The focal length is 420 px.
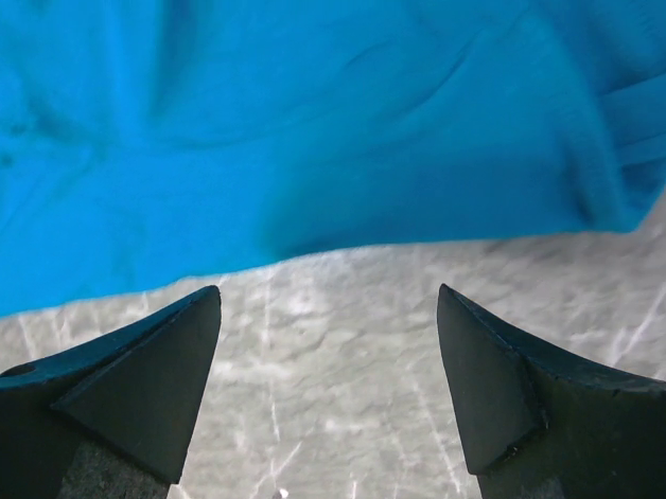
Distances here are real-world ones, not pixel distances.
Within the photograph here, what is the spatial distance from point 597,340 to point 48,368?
0.184m

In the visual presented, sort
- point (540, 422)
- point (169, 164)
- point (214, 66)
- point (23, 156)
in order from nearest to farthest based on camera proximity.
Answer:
point (540, 422) → point (214, 66) → point (169, 164) → point (23, 156)

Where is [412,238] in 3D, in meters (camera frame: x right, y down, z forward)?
(0.033, -0.004, 0.172)

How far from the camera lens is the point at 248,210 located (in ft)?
0.617

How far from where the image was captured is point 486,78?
13.8 cm

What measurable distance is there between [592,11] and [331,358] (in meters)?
0.175

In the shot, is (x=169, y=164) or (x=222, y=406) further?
(x=222, y=406)

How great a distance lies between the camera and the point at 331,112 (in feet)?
0.520

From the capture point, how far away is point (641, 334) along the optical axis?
0.525 ft

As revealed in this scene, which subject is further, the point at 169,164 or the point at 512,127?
the point at 169,164

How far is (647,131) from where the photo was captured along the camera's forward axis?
130 millimetres

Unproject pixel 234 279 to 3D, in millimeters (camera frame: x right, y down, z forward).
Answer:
(-49, 15, 209)

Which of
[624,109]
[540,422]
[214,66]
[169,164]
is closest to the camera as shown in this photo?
[540,422]

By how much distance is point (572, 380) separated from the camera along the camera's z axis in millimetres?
67

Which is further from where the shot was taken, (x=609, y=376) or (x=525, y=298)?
(x=525, y=298)

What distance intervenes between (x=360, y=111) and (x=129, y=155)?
0.367ft

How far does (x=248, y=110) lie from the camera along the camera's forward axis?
16.8 cm

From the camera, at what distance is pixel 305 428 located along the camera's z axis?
240mm

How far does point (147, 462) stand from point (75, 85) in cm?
16.8

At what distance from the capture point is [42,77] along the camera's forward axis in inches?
7.44

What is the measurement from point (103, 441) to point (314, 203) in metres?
0.118

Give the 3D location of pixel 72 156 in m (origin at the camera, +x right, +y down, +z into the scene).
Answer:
(-0.127, -0.046, 0.204)

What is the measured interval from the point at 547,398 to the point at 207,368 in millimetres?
103
